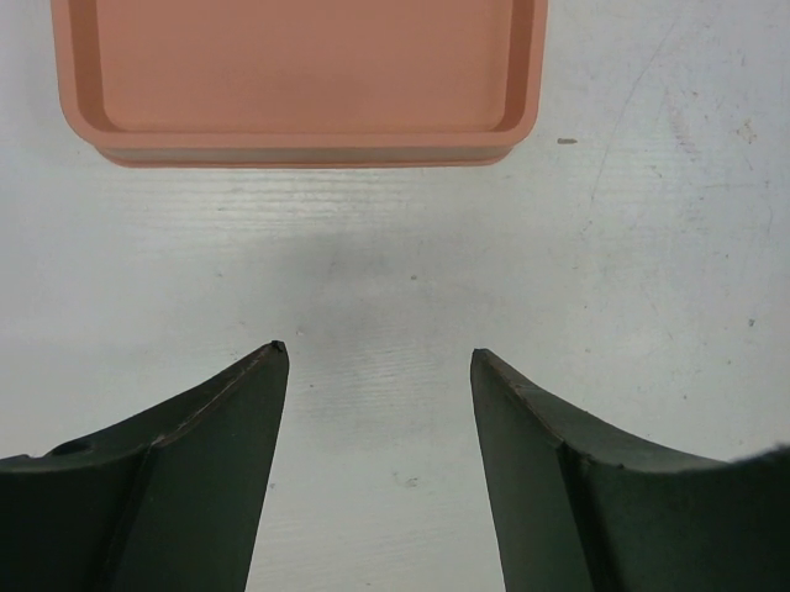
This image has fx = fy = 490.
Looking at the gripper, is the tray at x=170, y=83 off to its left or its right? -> Left.
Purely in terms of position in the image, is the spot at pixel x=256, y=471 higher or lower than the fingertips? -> Lower.
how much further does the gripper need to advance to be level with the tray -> 15.0 cm.
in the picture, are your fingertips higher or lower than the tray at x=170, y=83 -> Lower.
